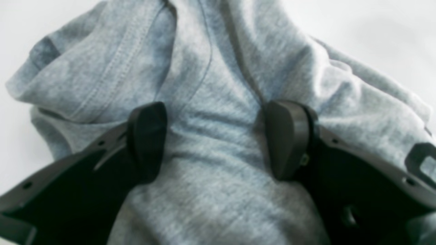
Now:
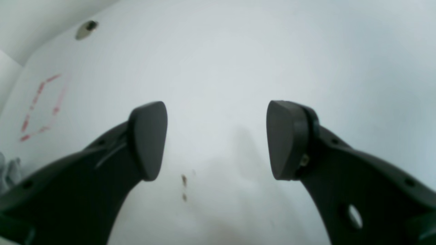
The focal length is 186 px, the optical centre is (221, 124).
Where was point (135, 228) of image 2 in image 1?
out of view
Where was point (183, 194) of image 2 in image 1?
out of view
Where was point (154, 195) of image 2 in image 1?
out of view
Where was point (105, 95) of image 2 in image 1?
out of view
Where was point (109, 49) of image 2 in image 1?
out of view
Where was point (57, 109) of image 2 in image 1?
out of view
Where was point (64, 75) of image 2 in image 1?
out of view
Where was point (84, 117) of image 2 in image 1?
out of view
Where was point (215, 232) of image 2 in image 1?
out of view
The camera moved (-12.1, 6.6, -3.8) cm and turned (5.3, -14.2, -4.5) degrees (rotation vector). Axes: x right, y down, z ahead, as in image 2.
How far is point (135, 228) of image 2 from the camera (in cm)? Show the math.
Match in image 1: out of view, so can't triangulate
Depth by eye ≈ 16.9 cm
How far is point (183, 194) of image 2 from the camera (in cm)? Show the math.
Match in image 1: out of view, so can't triangulate
Depth by eye ≈ 16.7 cm
